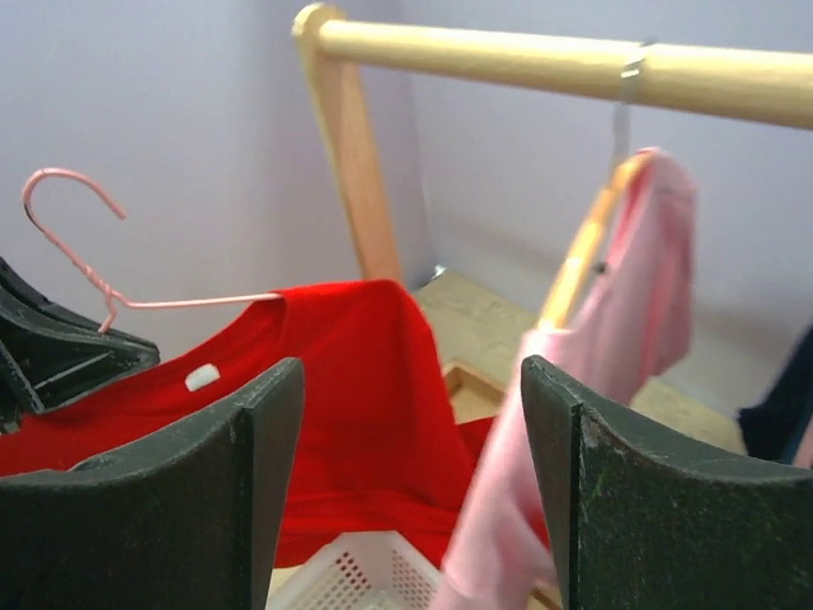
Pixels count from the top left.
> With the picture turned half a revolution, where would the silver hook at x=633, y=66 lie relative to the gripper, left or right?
left
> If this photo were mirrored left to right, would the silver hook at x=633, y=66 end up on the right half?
no
